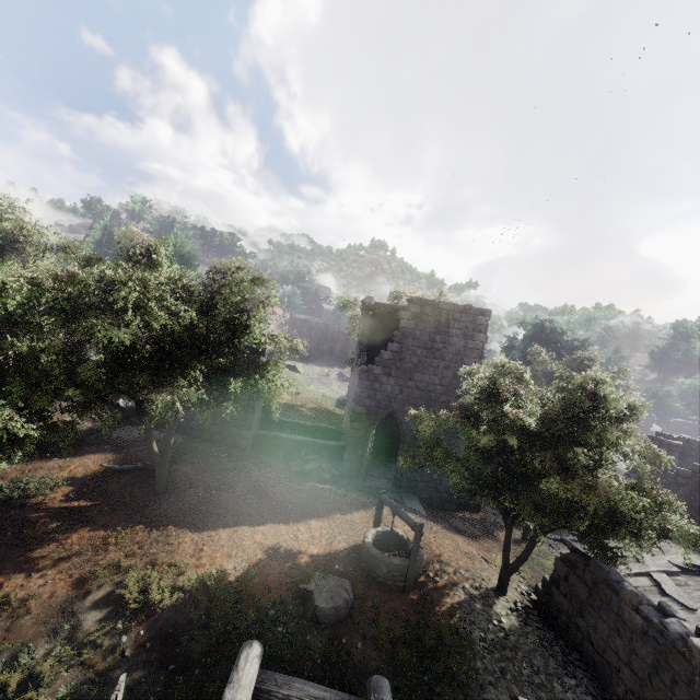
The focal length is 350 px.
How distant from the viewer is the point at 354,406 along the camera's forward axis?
1738 cm

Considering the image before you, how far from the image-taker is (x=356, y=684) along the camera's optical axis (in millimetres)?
7715

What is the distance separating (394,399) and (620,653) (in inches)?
439

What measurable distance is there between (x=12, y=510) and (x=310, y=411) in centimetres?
1841

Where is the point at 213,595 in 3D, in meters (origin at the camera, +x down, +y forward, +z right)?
(6.02, 8.59, -3.34)

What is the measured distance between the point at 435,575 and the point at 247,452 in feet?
33.0

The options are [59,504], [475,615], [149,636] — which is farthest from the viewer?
[59,504]

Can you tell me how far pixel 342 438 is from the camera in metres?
20.9

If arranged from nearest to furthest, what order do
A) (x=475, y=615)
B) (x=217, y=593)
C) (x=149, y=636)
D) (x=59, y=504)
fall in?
(x=149, y=636) → (x=217, y=593) → (x=475, y=615) → (x=59, y=504)

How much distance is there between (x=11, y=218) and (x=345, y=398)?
25.4 m

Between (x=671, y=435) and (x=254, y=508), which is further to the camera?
(x=671, y=435)

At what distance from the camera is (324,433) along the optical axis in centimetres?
2178

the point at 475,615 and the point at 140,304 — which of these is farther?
the point at 475,615

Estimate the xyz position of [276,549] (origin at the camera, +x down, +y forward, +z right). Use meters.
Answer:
(6.12, 10.73, -2.26)

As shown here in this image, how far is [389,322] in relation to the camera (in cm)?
2286

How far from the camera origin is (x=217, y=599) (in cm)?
843

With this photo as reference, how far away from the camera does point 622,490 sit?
838 centimetres

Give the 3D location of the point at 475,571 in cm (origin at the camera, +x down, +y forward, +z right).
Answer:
(744, 1175, 420)

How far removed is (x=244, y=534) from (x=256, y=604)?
2387 mm

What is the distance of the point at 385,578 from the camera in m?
10.5

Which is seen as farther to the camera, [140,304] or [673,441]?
[673,441]

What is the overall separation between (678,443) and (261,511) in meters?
25.4

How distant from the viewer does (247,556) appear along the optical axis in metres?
10.1
